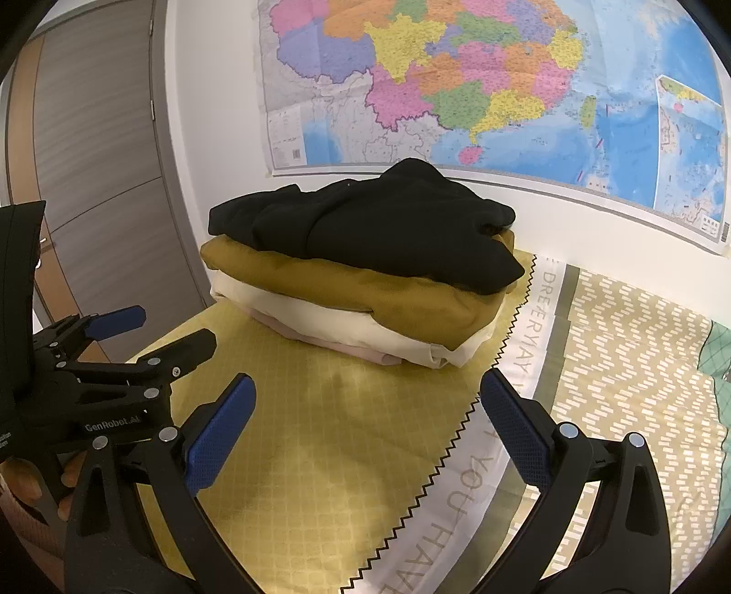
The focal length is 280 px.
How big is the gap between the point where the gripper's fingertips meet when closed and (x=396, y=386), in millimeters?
123

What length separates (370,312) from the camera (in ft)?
0.745

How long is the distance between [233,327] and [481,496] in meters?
0.330

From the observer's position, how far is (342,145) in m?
0.452

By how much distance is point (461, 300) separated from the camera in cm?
19.7

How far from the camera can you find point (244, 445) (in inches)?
7.78

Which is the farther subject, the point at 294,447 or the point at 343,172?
the point at 343,172

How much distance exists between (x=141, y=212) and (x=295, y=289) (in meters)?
1.156

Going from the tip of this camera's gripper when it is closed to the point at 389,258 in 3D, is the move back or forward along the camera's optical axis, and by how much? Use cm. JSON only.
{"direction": "forward", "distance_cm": 8.0}

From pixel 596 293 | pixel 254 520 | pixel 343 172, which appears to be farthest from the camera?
pixel 343 172

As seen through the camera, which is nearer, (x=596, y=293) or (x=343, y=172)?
(x=596, y=293)

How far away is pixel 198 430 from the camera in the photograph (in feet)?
0.224

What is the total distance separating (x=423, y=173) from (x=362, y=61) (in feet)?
0.765

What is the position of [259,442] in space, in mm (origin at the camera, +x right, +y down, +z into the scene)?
(-89, 121, 200)

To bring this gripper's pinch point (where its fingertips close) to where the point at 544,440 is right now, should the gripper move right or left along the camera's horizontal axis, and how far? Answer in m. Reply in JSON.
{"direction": "right", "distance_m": 0.051}

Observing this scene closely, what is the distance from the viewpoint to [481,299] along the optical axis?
0.200 meters

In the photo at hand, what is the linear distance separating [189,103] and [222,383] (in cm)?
104.3

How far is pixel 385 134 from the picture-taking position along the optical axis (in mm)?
388

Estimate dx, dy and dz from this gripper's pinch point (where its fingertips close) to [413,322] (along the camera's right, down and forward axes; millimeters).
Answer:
(34, -17, 80)

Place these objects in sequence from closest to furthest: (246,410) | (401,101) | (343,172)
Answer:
(246,410) → (401,101) → (343,172)

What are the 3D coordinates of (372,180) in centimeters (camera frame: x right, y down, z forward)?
(0.6, -11.6, 26.9)

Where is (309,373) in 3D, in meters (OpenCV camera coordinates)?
(-0.055, 0.075, 0.264)

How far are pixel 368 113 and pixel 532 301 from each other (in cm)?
36.9

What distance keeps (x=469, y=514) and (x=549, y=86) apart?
1.373 feet

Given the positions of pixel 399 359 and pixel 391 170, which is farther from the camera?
pixel 391 170

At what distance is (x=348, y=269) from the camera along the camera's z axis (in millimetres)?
230

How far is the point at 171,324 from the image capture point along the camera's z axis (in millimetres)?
1198
